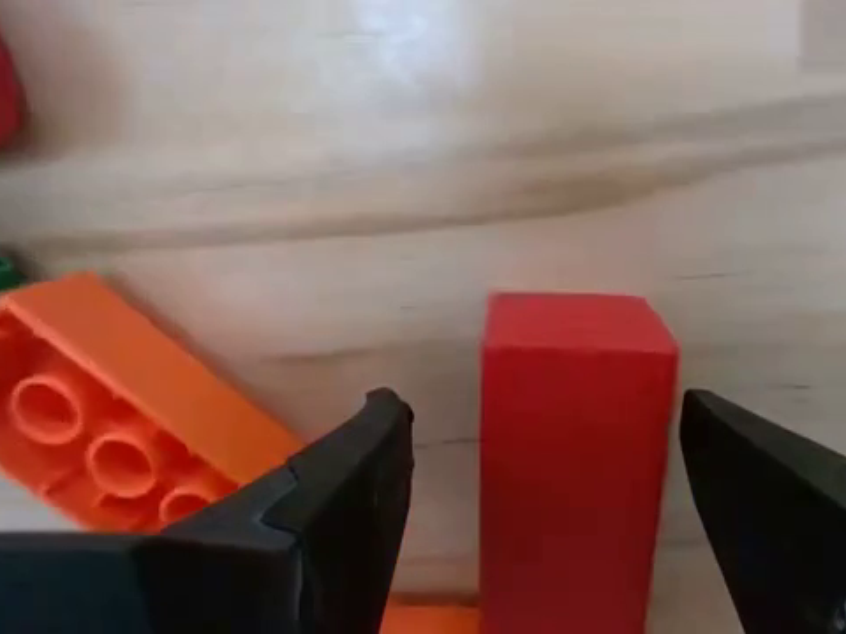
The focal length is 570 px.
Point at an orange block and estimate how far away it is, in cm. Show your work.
Location: (97, 414)
Edges: (45, 501), (173, 340)
Size in the image = sqrt((173 - 45)^2 + (501 - 340)^2) = 206 px
Real size: about 3.6 cm
Distance = focal length * real size / size in the image = 570 * 3.6 / 206 = 10.0 cm
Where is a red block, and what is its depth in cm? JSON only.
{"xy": [577, 441], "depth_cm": 8.8}
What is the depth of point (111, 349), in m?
0.100
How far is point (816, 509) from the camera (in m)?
0.067
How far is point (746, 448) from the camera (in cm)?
8.2
